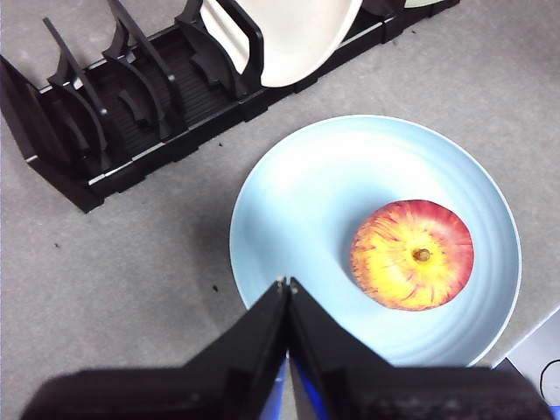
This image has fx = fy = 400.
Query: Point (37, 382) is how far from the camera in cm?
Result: 26.5
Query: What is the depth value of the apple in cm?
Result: 25.1
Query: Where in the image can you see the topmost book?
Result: topmost book not found
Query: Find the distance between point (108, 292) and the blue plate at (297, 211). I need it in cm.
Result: 15.0
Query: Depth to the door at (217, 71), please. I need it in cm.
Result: door not visible
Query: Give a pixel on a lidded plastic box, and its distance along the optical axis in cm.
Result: not in the image
